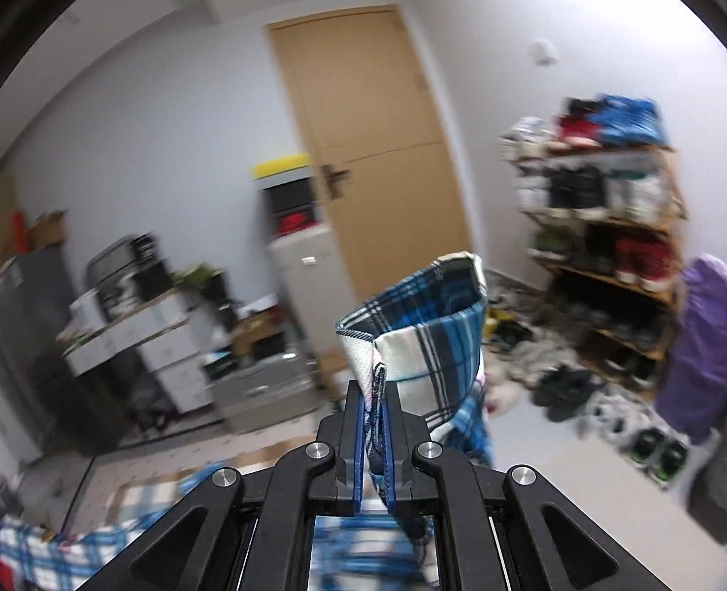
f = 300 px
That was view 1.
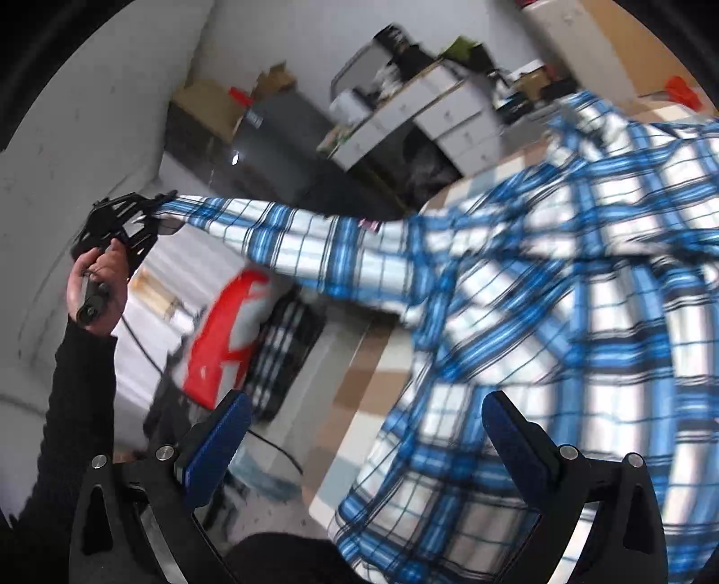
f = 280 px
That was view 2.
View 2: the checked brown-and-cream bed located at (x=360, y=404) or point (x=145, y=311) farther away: Point (x=145, y=311)
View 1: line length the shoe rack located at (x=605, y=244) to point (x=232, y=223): 1.7 meters
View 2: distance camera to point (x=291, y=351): 0.4 meters
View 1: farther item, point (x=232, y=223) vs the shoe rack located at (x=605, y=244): Point (x=232, y=223)
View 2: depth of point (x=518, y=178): 0.3 meters
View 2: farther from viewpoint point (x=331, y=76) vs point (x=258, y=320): Point (x=331, y=76)
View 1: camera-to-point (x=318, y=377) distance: 1.3 meters
